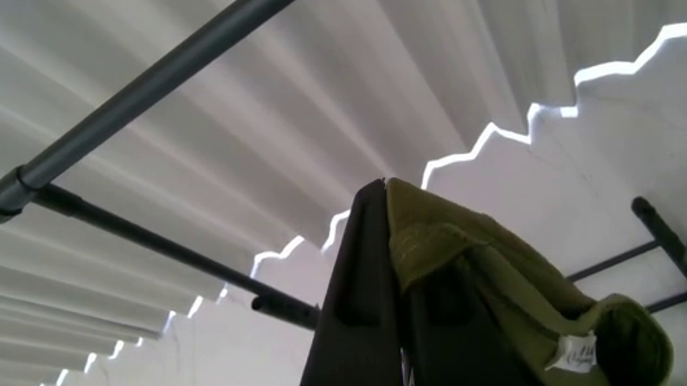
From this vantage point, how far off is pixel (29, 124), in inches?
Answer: 41.2 in
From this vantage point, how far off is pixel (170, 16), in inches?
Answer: 36.2 in
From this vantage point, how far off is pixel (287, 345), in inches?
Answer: 59.3 in
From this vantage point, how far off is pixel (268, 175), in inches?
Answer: 54.1 in
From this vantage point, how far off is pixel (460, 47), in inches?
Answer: 44.6 in
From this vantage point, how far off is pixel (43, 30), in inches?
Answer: 35.1 in
